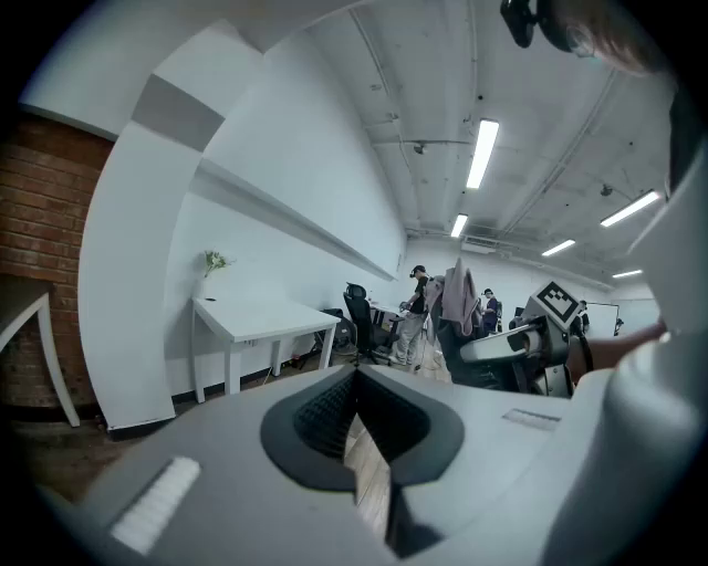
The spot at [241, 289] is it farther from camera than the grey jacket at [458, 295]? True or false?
True.
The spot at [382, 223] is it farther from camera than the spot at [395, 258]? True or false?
False.
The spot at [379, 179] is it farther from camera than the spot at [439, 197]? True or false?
False.
